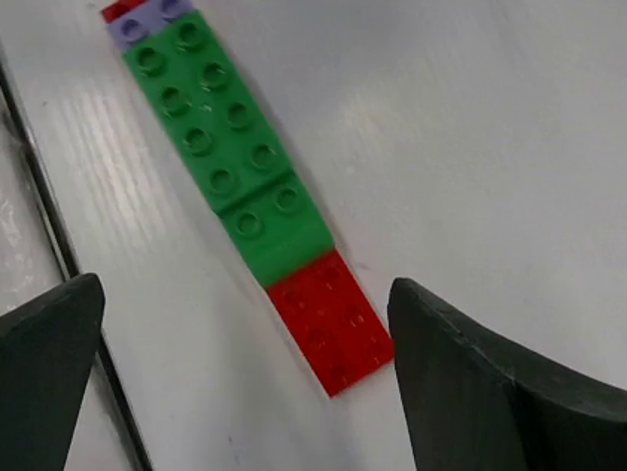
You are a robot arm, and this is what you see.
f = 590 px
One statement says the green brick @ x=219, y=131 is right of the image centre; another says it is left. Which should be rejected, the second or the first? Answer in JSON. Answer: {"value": "the first"}
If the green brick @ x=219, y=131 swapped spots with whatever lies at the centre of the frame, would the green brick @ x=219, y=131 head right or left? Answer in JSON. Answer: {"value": "right"}
